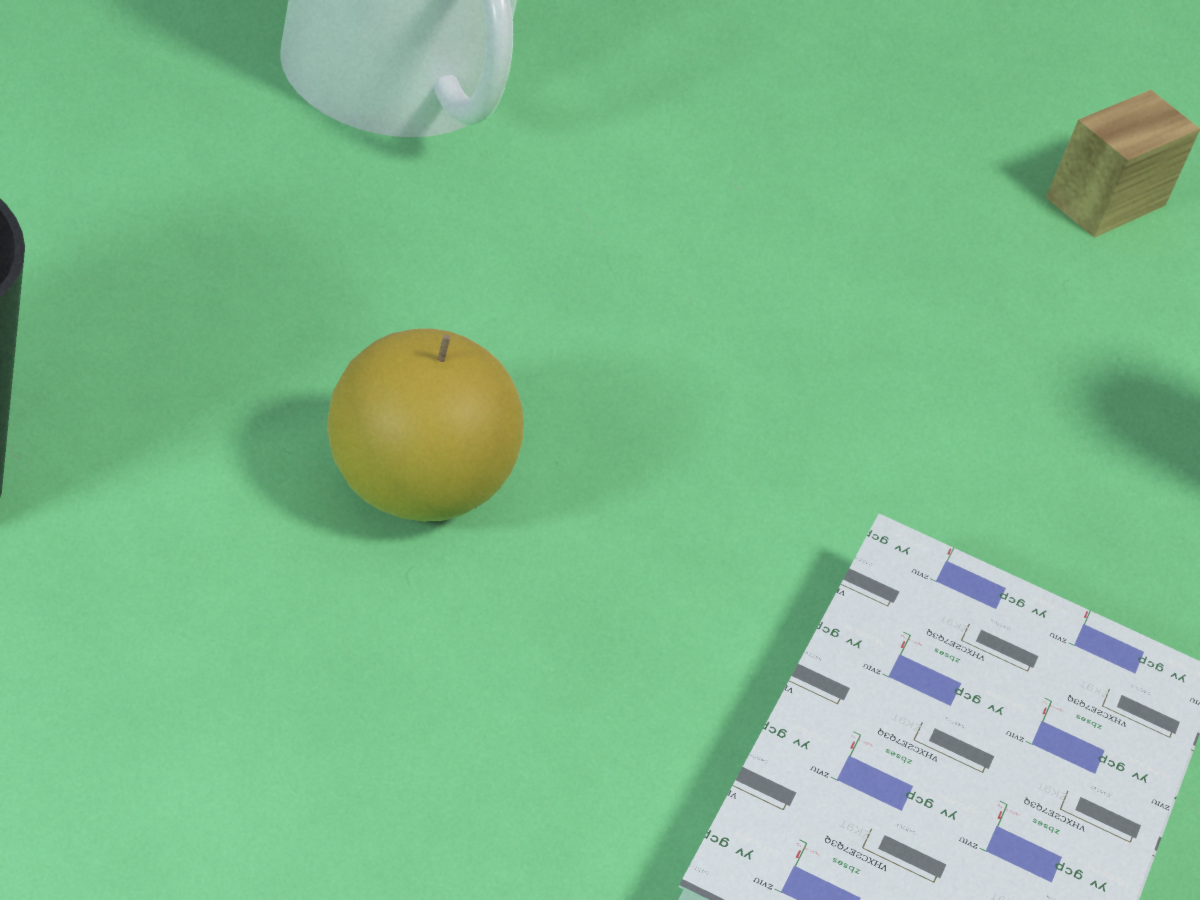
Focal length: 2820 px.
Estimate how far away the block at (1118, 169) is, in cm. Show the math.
Physical size ≈ 6.6 cm
Edge pixels: (1089, 233), (1154, 92)
Size in pixels = √((1154 − 1089)² + (233 − 92)²) = 155 px
Depth = focal length × physical size ÷ size in pixels = 2820 × 6.6 ÷ 155 = 120.1 cm
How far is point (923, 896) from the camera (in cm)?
85.9
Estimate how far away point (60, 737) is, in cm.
86.4
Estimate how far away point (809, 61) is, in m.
1.204
